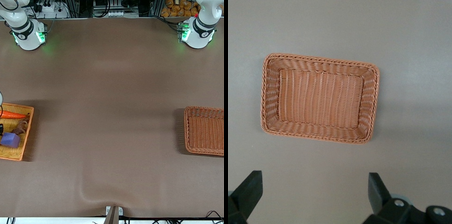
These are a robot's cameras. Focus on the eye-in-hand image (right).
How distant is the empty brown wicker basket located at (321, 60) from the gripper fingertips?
423 mm
